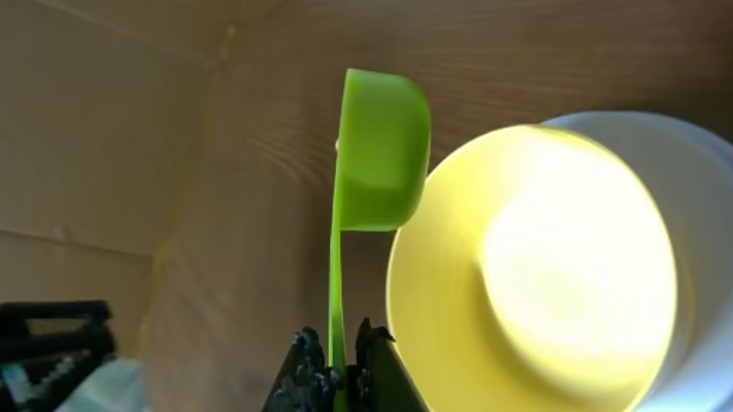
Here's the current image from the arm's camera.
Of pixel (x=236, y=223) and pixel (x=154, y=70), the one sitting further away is pixel (x=154, y=70).
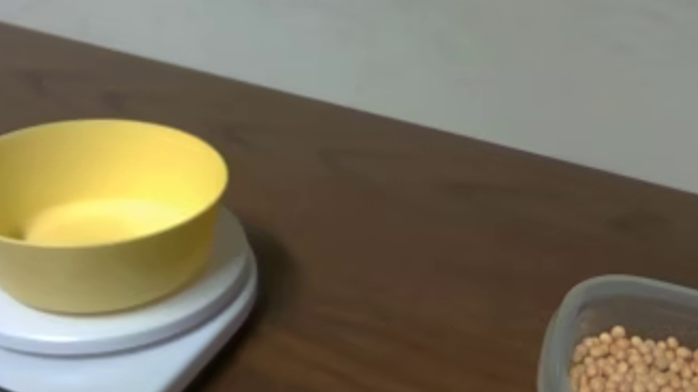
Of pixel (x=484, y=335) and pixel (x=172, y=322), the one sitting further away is pixel (x=484, y=335).
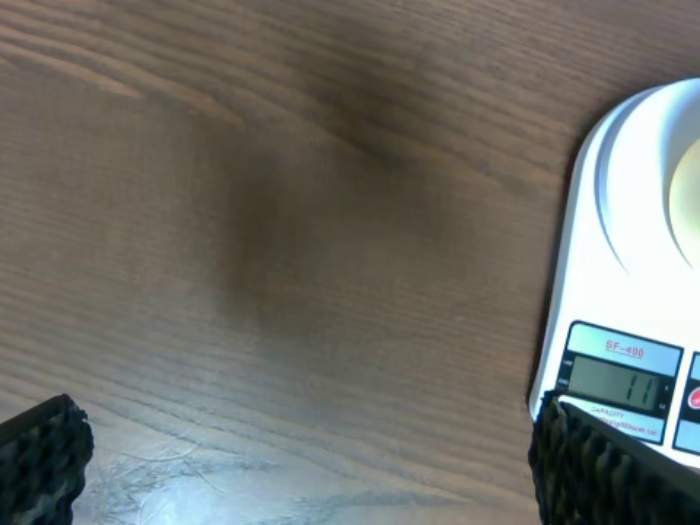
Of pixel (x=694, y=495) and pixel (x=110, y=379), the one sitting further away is pixel (x=110, y=379).
